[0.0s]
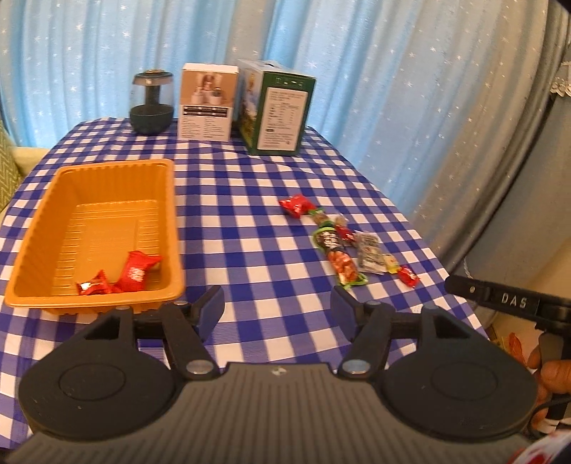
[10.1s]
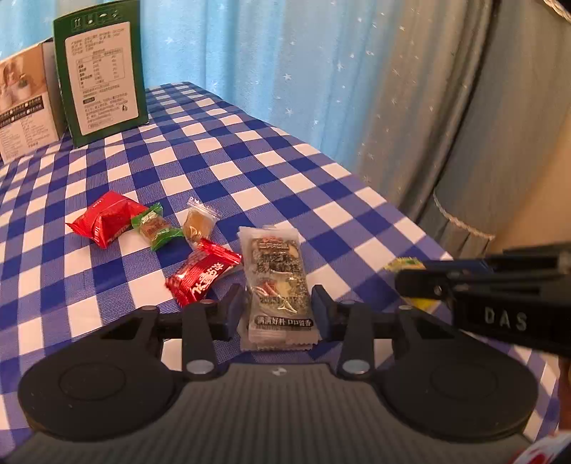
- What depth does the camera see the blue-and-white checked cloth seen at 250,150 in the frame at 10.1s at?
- The distance between the camera and the blue-and-white checked cloth seen at 250,150 in the frame at 10.1s comes out to 31.6 cm.
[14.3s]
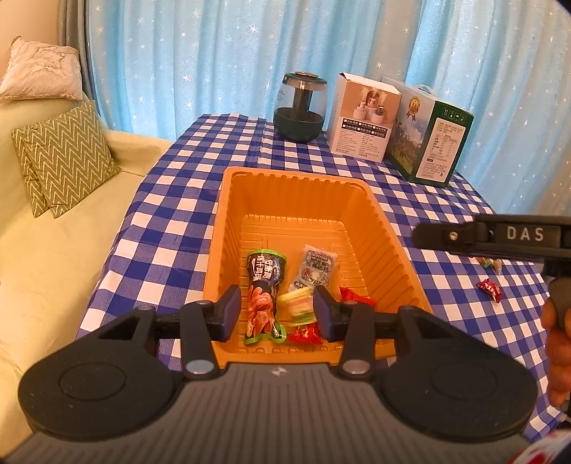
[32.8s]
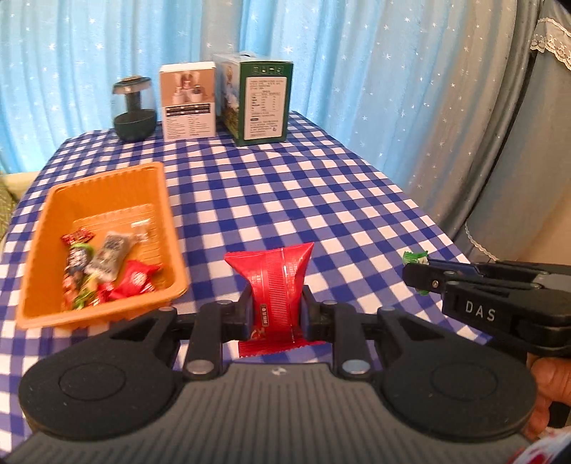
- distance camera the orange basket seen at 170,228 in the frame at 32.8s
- The photo places the orange basket seen at 170,228 in the frame at 32.8s at a depth of 30.0 cm.
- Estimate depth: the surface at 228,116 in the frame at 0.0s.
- The surface at 228,116 in the frame at 0.0s has a depth from the camera of 61.4 cm.
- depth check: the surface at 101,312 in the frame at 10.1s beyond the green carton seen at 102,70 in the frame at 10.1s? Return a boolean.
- false
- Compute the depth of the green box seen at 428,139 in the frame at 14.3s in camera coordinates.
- The green box seen at 428,139 in the frame at 14.3s appears at a camera distance of 49.8 cm.
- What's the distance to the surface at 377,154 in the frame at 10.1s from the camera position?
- The surface at 377,154 in the frame at 10.1s appears at a camera distance of 105.3 cm.
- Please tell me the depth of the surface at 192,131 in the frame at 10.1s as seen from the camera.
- The scene depth at the surface at 192,131 in the frame at 10.1s is 33.7 cm.
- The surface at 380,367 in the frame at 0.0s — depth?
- Along the camera's viewing axis, the surface at 380,367 in the frame at 0.0s is 6.0 cm out.
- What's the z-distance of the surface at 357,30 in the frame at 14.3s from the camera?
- The photo places the surface at 357,30 in the frame at 14.3s at a depth of 67.1 cm.
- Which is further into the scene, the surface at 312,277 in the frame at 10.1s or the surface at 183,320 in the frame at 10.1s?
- Of the surface at 312,277 in the frame at 10.1s and the surface at 183,320 in the frame at 10.1s, the more distant from the viewpoint is the surface at 312,277 in the frame at 10.1s.
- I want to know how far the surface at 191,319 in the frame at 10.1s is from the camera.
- The surface at 191,319 in the frame at 10.1s sits 8.2 cm from the camera.
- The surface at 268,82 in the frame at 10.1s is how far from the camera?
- Relative to the camera, the surface at 268,82 in the frame at 10.1s sits at a depth of 68.7 cm.
